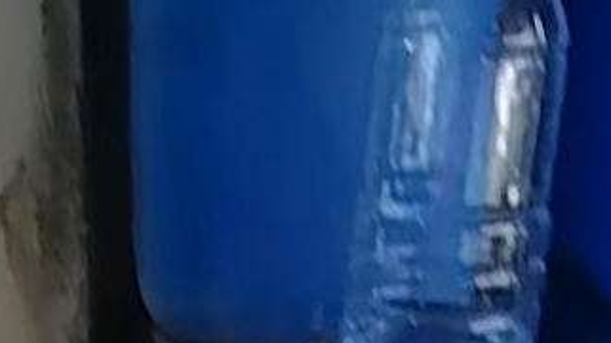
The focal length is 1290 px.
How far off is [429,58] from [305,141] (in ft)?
1.013

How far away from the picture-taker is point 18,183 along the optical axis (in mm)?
729

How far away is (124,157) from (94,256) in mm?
186

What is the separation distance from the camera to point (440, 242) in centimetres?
51.8

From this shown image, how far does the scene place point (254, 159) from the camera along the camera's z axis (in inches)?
34.13

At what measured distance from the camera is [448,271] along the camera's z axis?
512mm

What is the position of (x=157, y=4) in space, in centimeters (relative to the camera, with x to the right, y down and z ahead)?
(-7.3, -8.2, 64.2)

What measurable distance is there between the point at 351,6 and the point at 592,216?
0.167 meters

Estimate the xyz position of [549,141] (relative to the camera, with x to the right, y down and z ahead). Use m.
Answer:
(0.097, -0.012, 0.516)

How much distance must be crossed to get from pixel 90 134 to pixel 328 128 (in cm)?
19.4

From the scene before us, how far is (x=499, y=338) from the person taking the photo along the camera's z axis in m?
0.511

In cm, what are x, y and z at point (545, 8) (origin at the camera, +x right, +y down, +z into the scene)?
(9.1, -6.2, 49.1)

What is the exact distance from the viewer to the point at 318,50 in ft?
2.363

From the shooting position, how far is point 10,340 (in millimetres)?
788

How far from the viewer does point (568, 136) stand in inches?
25.62

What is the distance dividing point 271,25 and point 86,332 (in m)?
0.232

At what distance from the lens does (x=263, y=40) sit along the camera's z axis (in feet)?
2.255

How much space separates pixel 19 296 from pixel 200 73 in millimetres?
178
